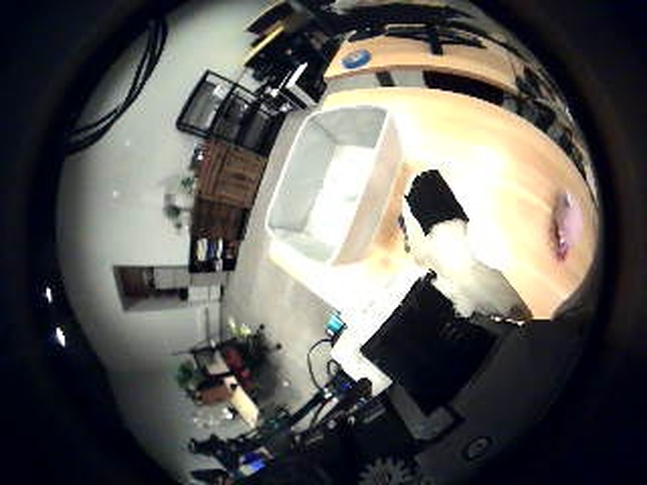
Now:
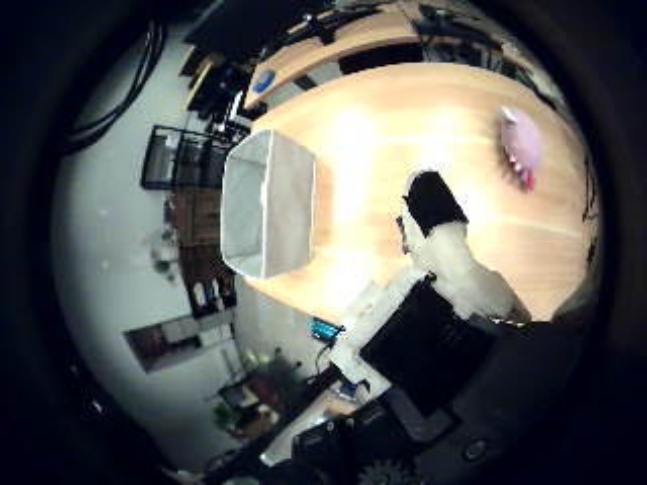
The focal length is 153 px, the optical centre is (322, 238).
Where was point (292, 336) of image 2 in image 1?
[280, 317]
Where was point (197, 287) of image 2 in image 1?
[201, 242]
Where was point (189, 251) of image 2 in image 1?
[204, 204]
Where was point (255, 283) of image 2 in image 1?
[285, 260]
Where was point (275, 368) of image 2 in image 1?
[254, 344]
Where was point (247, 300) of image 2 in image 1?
[247, 269]
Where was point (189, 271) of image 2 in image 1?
[198, 224]
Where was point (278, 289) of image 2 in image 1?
[308, 275]
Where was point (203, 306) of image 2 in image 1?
[201, 262]
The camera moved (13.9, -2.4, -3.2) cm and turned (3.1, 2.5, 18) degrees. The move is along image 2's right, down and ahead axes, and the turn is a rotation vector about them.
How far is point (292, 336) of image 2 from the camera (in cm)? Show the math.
Same point in image 1: (280, 317)
Lens distortion: too large to triangulate
Depth by eye ≈ 165.0 cm
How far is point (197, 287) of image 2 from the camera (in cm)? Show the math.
Same point in image 1: (201, 242)
Lens distortion: too large to triangulate
Depth by eye ≈ 180.4 cm
